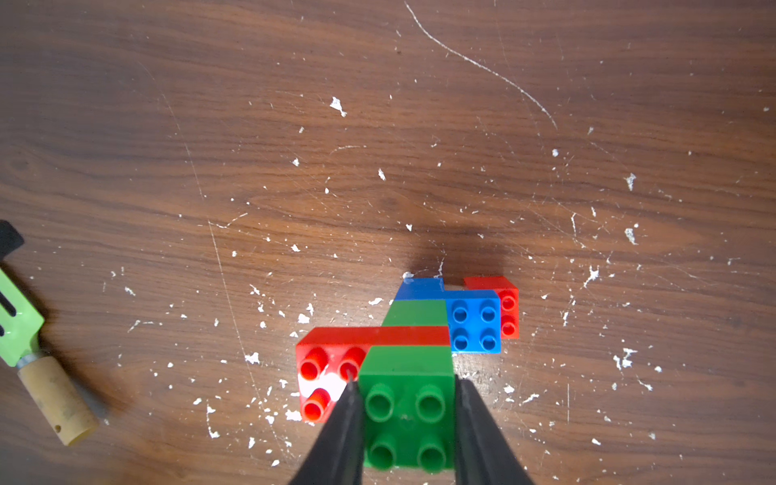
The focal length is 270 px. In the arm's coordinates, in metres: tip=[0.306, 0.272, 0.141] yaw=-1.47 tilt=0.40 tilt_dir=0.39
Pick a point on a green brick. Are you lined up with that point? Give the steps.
Green brick: pixel (416, 312)
Going straight down, the gripper lands at: (402, 399)
Gap right in the picture ~ 0.002 m
Gap up in the picture ~ 0.016 m
Picture right, in the arm's axes = (cos(yaw), sin(yaw)) = (cos(-1.47), sin(-1.47)) = (0.101, -0.995)
Picture up, in the arm's axes = (-sin(yaw), cos(yaw)) = (0.995, 0.101)
Move = gap right * picture right + gap up * picture up = 0.002 * (0.101, -0.995) + 0.016 * (0.995, 0.101) = (0.016, 0.000) m
Goal = tip + move = (0.306, 0.272) + (0.016, 0.000) = (0.322, 0.272) m
Distance to move = sqrt(0.016**2 + 0.000**2) = 0.016 m
Lined up (within 0.02 m)? 0.016 < 0.02, so yes
